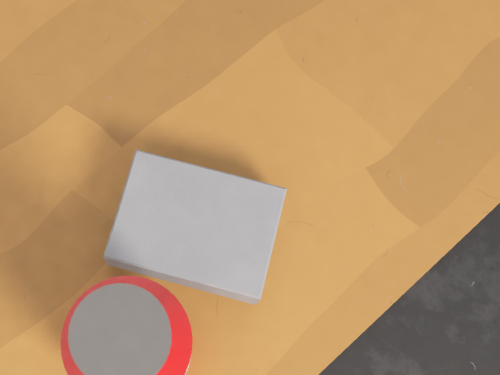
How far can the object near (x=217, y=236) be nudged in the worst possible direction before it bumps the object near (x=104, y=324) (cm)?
1.0
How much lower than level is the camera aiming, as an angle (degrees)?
73
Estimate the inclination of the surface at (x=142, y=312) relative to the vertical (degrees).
90
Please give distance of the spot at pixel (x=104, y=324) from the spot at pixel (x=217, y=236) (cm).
9.1
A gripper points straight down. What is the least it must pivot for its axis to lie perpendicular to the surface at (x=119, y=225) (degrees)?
1
